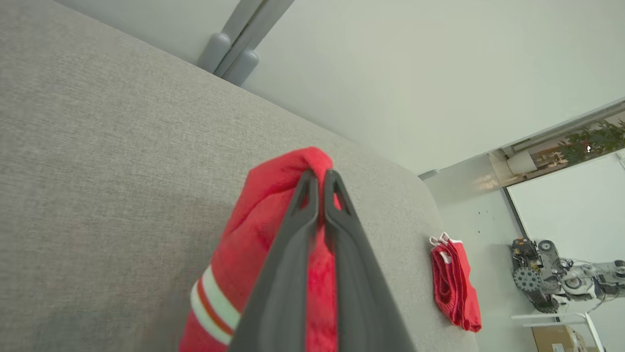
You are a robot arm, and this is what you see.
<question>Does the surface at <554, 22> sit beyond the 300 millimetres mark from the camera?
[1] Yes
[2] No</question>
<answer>1</answer>
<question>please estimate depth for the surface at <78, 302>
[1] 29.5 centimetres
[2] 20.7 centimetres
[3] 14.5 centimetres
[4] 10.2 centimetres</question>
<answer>3</answer>
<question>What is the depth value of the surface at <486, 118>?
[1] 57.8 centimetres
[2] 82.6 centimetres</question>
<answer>2</answer>
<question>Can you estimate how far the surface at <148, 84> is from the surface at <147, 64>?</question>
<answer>2.6 centimetres</answer>
